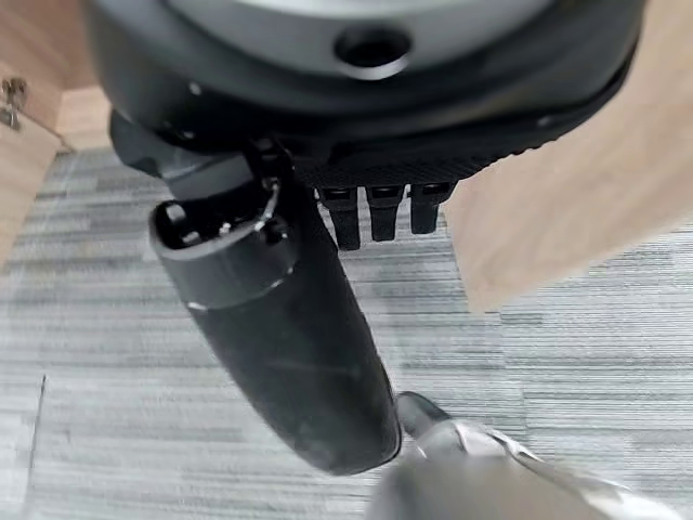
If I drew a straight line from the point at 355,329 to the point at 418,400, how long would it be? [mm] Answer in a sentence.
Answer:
I'd say 464 mm.
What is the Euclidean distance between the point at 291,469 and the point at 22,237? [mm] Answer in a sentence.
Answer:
I'd say 764 mm.
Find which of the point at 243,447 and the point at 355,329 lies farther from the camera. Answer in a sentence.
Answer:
The point at 243,447 is the farther one.
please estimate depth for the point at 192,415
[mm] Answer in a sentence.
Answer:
The depth is 628 mm.
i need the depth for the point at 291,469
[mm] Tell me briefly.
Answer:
About 576 mm from the camera.
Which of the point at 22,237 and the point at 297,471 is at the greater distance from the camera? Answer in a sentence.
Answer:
It's the point at 22,237.
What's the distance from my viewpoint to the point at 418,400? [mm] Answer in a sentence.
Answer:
I'd say 501 mm.
